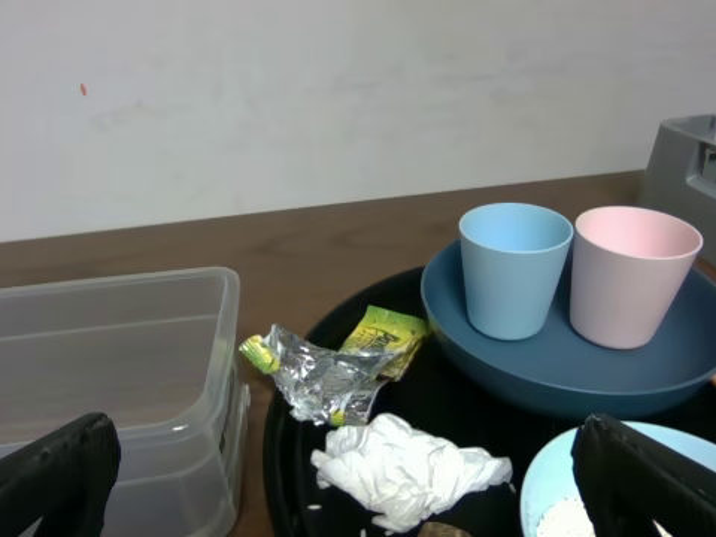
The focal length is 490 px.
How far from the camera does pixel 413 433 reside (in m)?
0.277

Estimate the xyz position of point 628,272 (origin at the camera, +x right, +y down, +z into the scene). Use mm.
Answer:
(168, 2, 303)

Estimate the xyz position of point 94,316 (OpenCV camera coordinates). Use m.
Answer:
(-0.161, 0.030, 0.292)

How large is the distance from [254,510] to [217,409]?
91 mm

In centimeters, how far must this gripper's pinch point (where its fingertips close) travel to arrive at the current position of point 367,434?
17.9

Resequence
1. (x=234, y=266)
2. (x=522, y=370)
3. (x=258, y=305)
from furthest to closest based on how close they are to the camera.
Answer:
1. (x=234, y=266)
2. (x=258, y=305)
3. (x=522, y=370)

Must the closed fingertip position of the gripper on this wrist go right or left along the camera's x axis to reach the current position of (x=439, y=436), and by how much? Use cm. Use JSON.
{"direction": "right", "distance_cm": 5.2}

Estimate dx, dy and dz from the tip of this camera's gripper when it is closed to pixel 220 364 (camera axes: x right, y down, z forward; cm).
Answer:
(-6.2, 1.1, 12.8)

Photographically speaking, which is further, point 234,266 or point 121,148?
point 121,148

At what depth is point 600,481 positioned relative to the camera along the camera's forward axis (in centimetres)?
8.7

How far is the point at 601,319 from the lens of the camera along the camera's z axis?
33.5 cm

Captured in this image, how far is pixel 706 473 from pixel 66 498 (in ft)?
0.317

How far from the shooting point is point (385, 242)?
519 mm

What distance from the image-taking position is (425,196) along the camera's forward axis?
2.031 ft

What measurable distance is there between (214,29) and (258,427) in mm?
411

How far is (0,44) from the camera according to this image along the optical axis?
480 millimetres

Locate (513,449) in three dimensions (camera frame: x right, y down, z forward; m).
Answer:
(0.091, 0.106, 0.284)

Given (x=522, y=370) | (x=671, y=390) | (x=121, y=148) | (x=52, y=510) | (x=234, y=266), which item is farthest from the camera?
(x=121, y=148)

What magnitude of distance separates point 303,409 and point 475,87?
44.2 cm

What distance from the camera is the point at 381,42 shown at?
1.740 ft

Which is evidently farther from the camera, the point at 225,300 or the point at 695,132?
the point at 695,132

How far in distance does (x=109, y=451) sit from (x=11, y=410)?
305 millimetres

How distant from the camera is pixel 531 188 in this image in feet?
2.044

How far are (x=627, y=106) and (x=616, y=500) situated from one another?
64.2 centimetres

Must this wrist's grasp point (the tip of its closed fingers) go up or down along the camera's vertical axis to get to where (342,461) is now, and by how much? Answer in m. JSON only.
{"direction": "down", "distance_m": 0.065}

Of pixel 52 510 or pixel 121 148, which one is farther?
pixel 121 148

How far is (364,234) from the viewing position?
21.23 inches
